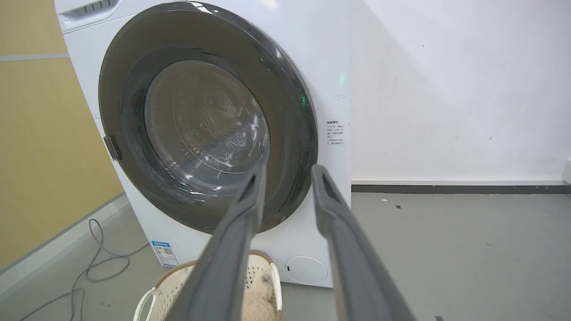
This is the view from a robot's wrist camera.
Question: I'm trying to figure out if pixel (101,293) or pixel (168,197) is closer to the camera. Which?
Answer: pixel (168,197)

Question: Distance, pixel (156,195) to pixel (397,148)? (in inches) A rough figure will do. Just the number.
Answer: 35

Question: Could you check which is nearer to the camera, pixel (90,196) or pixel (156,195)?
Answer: pixel (156,195)

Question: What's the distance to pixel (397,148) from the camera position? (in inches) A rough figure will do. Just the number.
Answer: 36

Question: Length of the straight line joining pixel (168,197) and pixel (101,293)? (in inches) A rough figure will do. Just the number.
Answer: 20

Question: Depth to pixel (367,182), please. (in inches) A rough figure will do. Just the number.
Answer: 40

